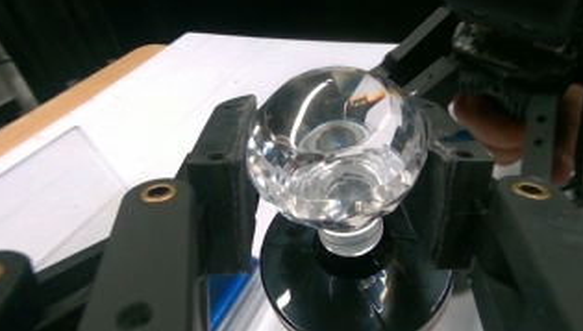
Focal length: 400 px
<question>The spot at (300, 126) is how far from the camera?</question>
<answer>87 mm</answer>
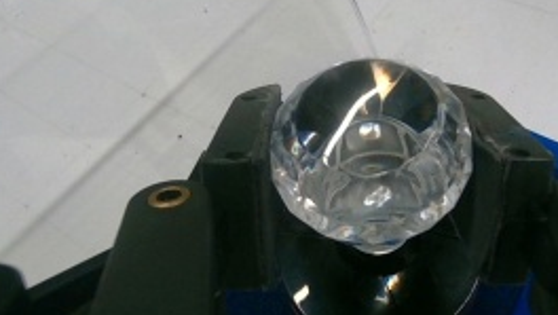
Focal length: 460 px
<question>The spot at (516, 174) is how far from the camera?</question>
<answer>74 mm</answer>
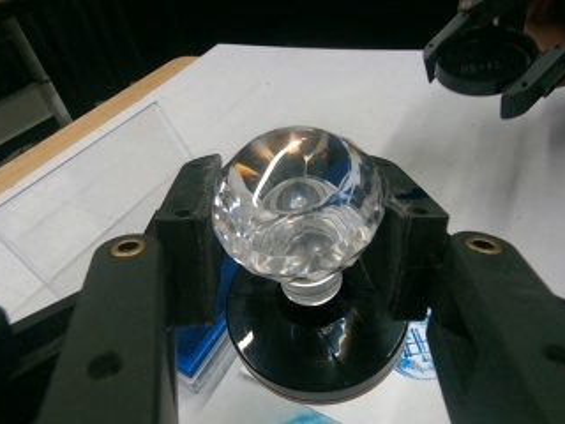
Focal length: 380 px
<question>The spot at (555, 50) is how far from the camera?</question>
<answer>212 mm</answer>
